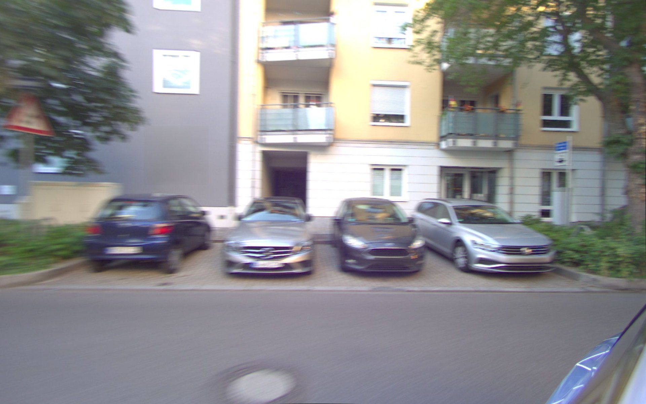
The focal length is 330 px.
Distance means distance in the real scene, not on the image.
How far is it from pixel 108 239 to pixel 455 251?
717 cm

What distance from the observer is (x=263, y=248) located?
247 inches

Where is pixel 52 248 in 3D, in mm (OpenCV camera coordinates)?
(-5109, 937, 6407)

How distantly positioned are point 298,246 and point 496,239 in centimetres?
391

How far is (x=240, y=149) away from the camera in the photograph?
483 inches

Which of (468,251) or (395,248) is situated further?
(468,251)

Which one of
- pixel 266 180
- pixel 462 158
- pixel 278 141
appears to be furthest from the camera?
pixel 266 180

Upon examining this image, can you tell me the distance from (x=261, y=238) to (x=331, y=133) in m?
6.71

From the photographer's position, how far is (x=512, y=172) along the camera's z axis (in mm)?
12797

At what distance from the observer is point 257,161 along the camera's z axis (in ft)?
40.4

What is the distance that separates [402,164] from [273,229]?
7640 mm

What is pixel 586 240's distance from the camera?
687 cm

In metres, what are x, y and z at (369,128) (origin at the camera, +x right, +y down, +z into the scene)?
(1.92, -2.53, 12.54)

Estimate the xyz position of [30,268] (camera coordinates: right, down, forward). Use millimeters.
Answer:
(-5148, 1212, 5957)

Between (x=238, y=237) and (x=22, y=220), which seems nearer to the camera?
(x=238, y=237)

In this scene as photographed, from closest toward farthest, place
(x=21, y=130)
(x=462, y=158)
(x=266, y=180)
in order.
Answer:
1. (x=21, y=130)
2. (x=462, y=158)
3. (x=266, y=180)

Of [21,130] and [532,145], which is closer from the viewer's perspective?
[21,130]

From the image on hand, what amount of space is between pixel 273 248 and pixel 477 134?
9.06 meters

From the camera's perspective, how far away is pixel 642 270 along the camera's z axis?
6.57 m

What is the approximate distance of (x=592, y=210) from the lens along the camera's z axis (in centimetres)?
1300

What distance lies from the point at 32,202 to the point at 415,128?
39.8 ft

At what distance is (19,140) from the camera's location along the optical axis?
8.40m

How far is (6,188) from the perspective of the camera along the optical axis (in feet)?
38.9
